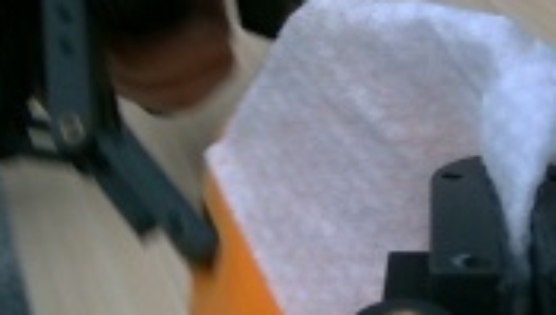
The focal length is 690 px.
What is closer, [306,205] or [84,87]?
[306,205]

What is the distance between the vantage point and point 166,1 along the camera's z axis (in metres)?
0.23

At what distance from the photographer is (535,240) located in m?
0.08

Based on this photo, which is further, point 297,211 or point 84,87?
point 84,87

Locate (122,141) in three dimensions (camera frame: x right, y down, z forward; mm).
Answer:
(-36, -4, 176)

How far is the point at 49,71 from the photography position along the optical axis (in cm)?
18.6

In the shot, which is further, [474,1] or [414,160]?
[474,1]

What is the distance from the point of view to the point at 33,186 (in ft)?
1.23

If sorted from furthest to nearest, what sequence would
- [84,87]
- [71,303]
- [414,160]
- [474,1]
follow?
1. [474,1]
2. [71,303]
3. [84,87]
4. [414,160]

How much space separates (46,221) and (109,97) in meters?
0.18

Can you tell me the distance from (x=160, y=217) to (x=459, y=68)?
8.4 centimetres

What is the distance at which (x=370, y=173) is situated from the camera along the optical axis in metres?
0.12

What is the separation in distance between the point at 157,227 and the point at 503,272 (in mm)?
107

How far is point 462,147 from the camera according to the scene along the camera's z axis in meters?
0.11

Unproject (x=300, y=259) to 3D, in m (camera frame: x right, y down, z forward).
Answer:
(0.004, 0.018, 0.126)

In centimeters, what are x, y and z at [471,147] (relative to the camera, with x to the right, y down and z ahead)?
(3.2, -0.2, 11.1)

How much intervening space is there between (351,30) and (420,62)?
1.3cm

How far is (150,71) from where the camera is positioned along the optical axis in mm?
233

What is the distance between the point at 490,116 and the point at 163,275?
0.22 meters

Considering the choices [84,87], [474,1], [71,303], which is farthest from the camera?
[474,1]

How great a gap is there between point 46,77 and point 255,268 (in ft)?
0.31

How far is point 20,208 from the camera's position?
0.36 meters

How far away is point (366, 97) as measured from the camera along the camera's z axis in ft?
0.38
